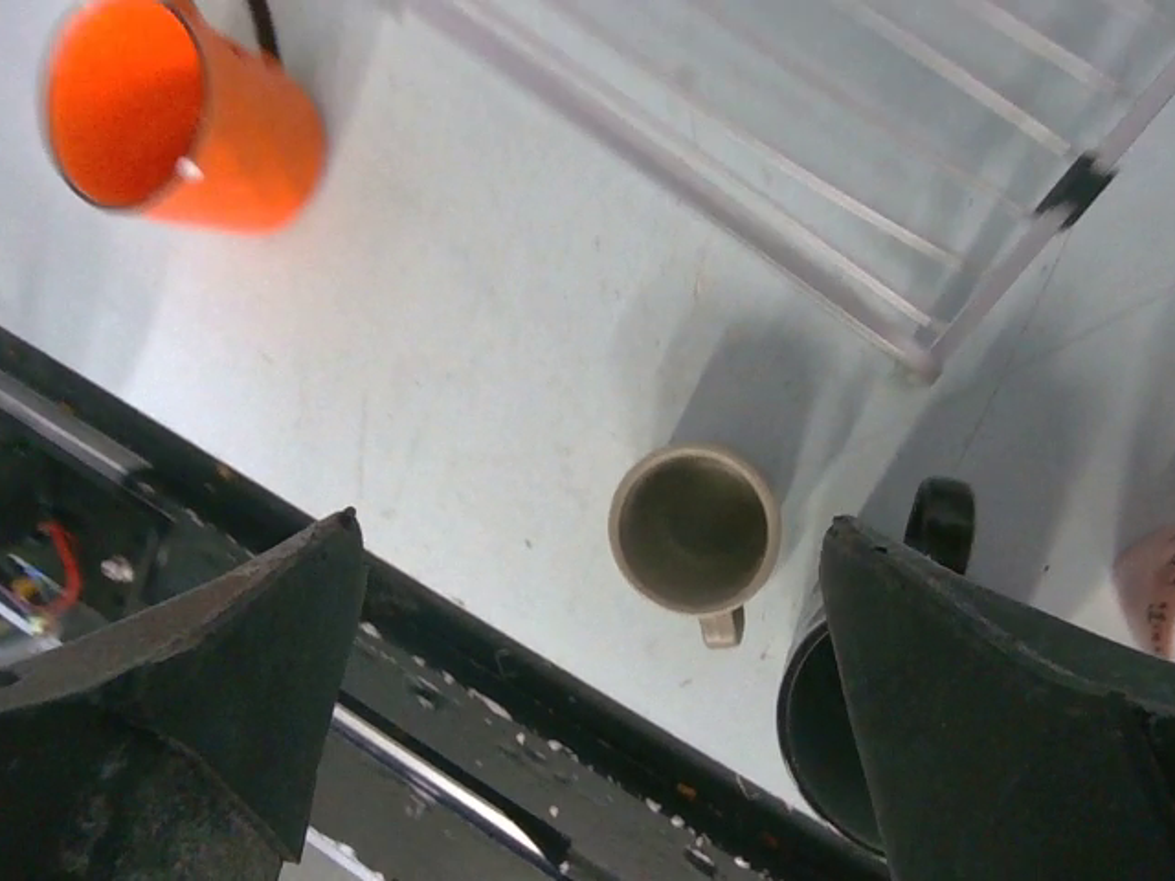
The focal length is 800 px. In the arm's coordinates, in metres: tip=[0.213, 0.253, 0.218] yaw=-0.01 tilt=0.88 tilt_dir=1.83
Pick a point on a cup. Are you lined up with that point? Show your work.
Cup: at (693, 509)
Spot straight below the gripper: (722, 463)
Error right in the picture ≈ -0.017 m
Error up in the picture ≈ -0.023 m
Picture right, in the arm's axes = (cos(yaw), sin(yaw)) = (cos(-0.01), sin(-0.01)) = (1.000, -0.010)
Picture up, in the arm's axes = (-sin(yaw), cos(yaw)) = (0.010, 1.000)
Move = error right × picture right + error up × picture up = -0.017 × (1.000, -0.010) + (-0.023) × (0.010, 1.000) = (-0.017, -0.023) m
New position = tip + move = (0.213, 0.253) + (-0.017, -0.023) = (0.196, 0.230) m
Length of the move = √((-0.017)² + (-0.023)²) = 0.029 m
Lined up (within 0.02 m)? 0.029 ≥ 0.02, so no
